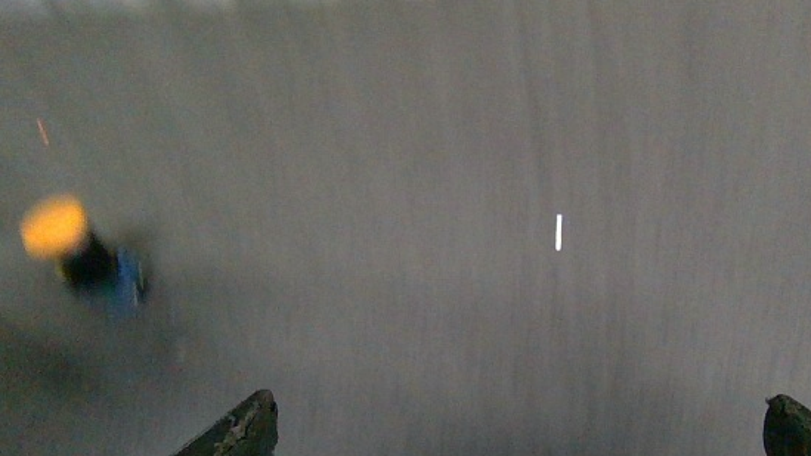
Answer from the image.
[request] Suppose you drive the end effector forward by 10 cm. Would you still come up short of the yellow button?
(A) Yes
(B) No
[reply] A
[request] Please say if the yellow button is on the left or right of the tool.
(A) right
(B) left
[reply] B
